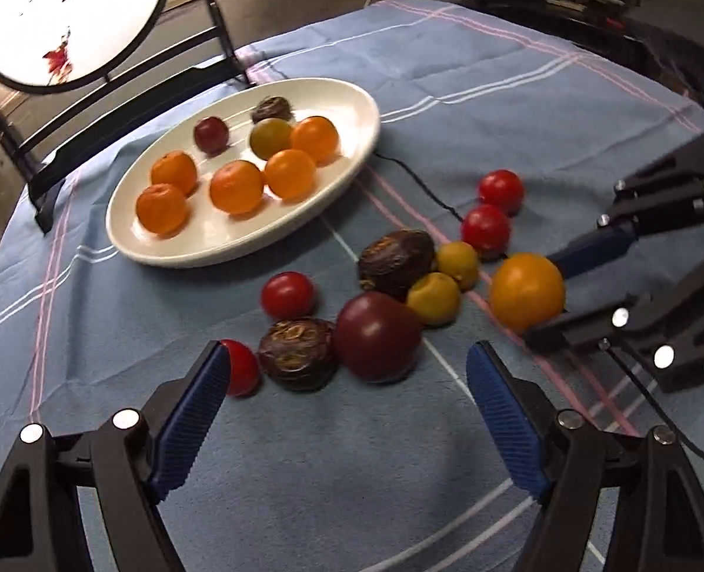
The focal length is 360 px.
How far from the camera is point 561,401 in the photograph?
14.4 cm

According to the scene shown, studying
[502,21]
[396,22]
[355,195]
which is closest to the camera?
[355,195]

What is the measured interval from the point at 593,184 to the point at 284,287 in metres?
0.217

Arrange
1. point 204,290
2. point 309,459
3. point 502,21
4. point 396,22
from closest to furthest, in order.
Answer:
point 309,459 < point 204,290 < point 502,21 < point 396,22

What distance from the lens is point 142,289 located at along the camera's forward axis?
9.40 inches

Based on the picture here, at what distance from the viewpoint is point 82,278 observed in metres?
0.254

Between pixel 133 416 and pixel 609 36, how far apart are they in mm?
1176

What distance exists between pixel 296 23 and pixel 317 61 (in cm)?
73.3

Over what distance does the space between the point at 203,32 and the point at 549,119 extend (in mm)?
434

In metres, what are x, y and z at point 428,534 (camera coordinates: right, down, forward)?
(0.032, 0.105, 0.123)

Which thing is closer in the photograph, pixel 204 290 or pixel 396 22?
pixel 204 290

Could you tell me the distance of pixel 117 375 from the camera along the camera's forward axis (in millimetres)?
196

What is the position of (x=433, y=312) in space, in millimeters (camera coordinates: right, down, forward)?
(39, 13, 171)

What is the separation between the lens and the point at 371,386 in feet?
0.563

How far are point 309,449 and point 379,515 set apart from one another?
46 millimetres

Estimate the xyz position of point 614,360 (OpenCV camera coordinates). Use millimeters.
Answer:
(132, 41, 145)

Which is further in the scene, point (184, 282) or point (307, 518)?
point (184, 282)

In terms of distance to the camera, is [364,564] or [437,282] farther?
[437,282]

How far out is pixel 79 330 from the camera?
22.1cm

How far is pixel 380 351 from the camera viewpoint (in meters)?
0.153

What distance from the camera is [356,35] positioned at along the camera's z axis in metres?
0.508

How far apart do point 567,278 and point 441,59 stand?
36.5 centimetres

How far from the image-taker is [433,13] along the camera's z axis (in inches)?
20.11
